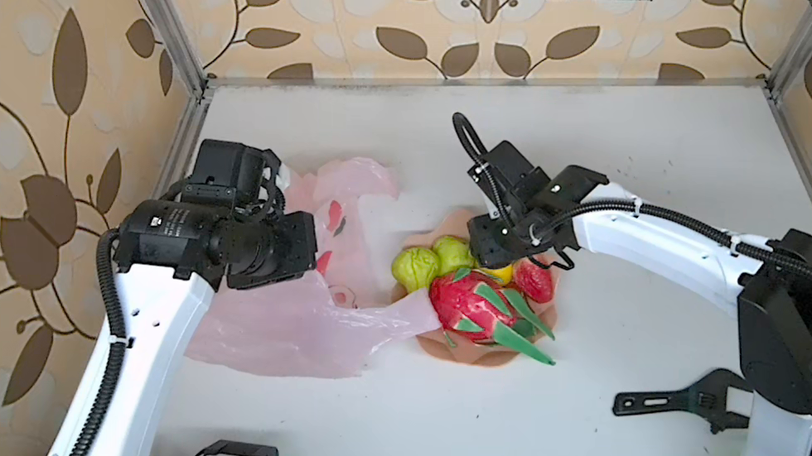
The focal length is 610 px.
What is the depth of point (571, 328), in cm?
92.2
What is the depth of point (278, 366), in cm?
77.6
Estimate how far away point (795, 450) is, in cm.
57.1
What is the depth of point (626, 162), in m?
1.103
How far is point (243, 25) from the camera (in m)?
1.167
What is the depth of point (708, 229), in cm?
53.1
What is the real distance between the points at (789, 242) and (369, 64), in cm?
88.1
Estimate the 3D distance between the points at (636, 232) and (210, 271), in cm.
37.9
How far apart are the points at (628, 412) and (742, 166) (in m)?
0.507
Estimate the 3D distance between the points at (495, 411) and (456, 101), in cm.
58.8
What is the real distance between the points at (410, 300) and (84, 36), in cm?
63.2
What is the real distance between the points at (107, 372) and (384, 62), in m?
0.872
